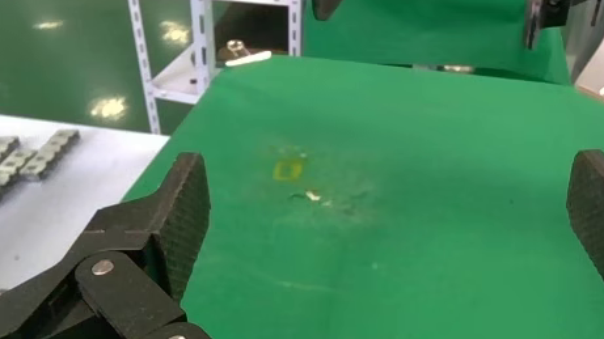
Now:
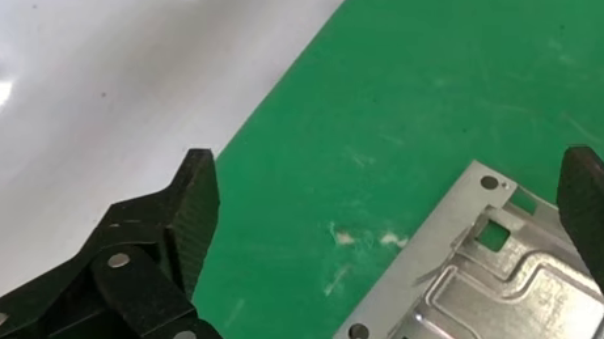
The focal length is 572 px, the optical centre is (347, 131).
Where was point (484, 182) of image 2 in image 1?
out of view
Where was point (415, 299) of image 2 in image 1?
out of view
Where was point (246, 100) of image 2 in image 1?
out of view
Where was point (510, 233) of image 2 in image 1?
out of view
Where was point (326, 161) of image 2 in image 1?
out of view
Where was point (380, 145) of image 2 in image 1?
out of view
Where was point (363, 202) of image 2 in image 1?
out of view
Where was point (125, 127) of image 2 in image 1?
out of view
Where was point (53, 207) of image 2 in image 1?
out of view
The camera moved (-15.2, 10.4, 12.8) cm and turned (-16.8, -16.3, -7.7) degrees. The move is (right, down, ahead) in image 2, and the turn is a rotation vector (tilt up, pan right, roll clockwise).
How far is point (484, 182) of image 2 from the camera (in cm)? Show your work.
In image 1: out of view, so can't triangulate
Estimated depth ~ 27.1 cm
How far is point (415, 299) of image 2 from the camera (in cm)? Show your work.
In image 1: out of view, so can't triangulate
Estimated depth ~ 24.2 cm
